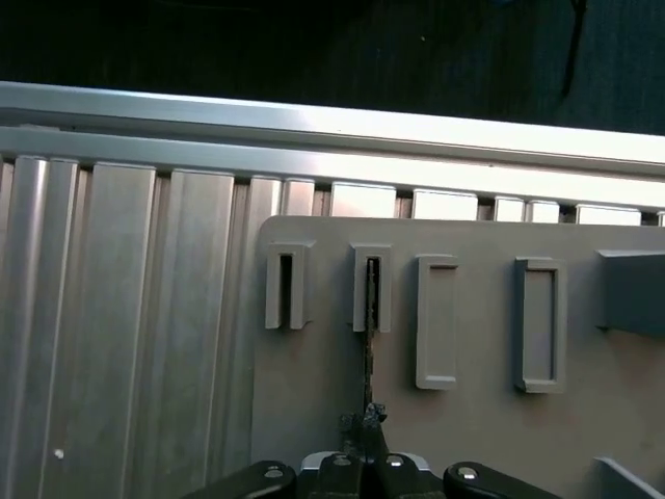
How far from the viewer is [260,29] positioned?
1001 mm

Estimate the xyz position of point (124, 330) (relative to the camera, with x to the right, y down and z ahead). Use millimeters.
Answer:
(-100, 36, 198)

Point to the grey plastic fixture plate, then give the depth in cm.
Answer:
(468, 426), 19.0 cm

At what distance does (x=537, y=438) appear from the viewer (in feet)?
0.62

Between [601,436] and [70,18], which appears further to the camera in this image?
[70,18]

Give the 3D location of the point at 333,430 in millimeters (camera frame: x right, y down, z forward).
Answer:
(1, 82, 191)

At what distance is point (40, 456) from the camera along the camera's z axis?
0.20 m

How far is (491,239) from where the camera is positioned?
0.628ft

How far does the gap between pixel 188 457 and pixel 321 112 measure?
0.18 m

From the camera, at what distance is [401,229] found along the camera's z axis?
191 mm

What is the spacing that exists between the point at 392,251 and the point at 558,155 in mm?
95

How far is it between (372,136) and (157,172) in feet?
0.35

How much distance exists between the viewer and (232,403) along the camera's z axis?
0.20 m

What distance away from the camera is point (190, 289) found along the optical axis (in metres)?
0.20

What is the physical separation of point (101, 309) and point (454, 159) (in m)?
0.19

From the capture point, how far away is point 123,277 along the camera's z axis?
7.83 inches

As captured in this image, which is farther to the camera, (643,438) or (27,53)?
(27,53)

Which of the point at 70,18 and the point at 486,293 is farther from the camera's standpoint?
the point at 70,18
